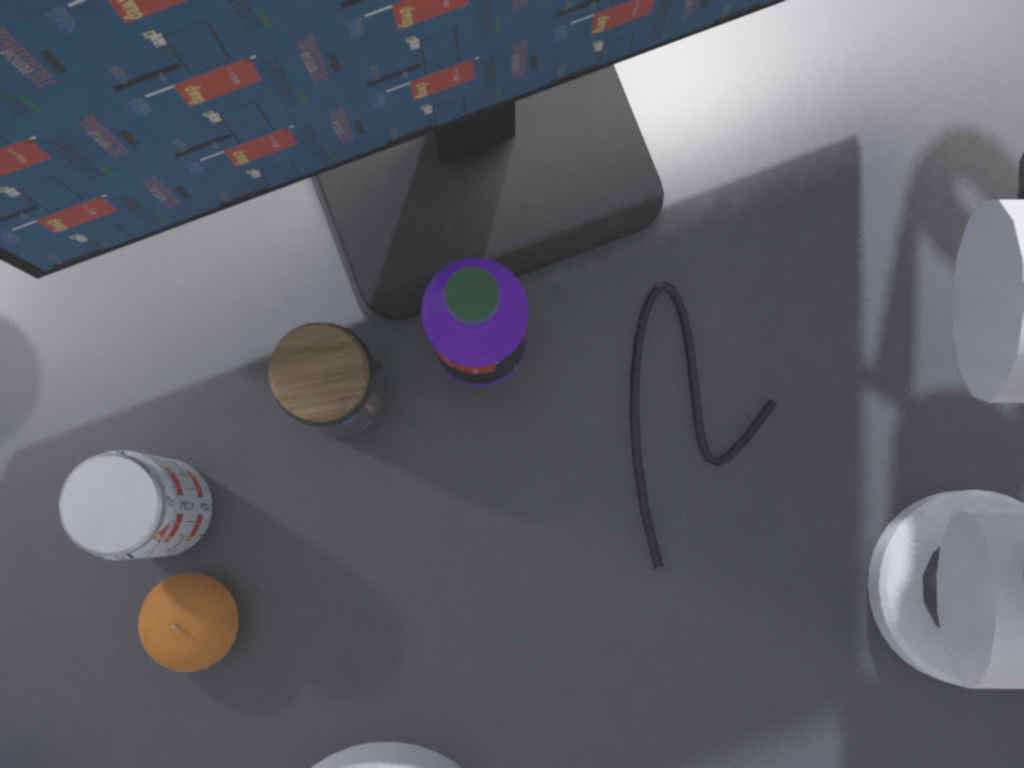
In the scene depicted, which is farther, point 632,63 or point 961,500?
point 632,63

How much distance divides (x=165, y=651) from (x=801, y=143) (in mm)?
543

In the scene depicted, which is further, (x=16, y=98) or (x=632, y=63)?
(x=632, y=63)

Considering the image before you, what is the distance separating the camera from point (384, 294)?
2.953 ft

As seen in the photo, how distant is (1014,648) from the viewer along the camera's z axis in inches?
26.98

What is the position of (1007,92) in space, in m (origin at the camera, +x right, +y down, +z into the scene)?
(0.345, -0.203, 0.925)

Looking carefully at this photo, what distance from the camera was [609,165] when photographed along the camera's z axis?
909 mm

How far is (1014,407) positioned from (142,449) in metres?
0.592

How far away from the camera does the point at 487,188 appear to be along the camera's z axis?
90.8cm

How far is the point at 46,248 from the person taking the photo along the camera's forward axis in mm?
744

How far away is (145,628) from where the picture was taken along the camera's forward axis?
2.744 feet

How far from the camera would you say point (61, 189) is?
26.23 inches

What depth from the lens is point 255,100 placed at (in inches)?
25.51

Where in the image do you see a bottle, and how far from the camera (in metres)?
(476, 320), 0.722 metres

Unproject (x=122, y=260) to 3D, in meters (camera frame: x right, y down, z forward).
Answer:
(-0.268, -0.085, 0.913)

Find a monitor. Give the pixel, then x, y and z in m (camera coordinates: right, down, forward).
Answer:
(324, 97), at (-0.096, -0.146, 0.678)

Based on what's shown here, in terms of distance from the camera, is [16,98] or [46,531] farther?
[46,531]

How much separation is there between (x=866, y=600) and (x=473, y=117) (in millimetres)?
411

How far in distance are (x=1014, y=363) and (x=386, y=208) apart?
0.454 metres
